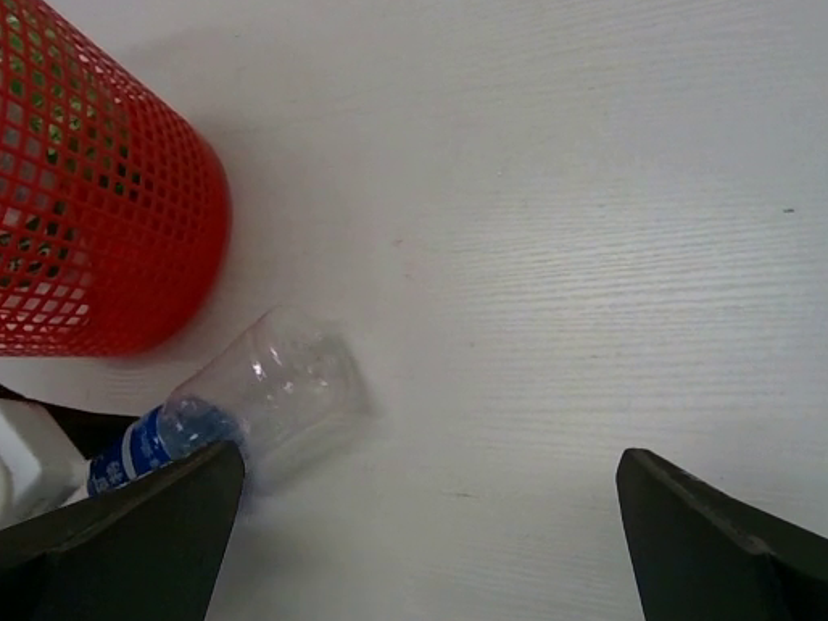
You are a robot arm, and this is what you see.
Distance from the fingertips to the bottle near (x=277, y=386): 8.4 inches.
